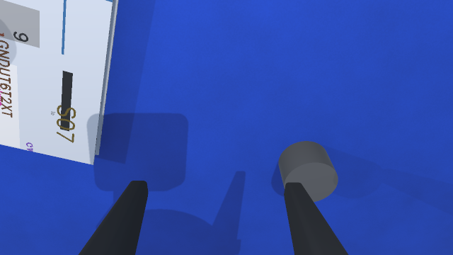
The lateral offset of the spot at (315, 131) from the gripper fingertips is 2.3 inches right.
The arm's lateral step to align the jaws with the cylinder is 2.0 inches right.
Relative to the end effector, the spot at (93, 118) falls on the left.
With the gripper as reference, the spot at (122, 150) sits to the left.
Only counting the approach direction, the cylinder is forward of the fingertip plane by 2.0 inches.
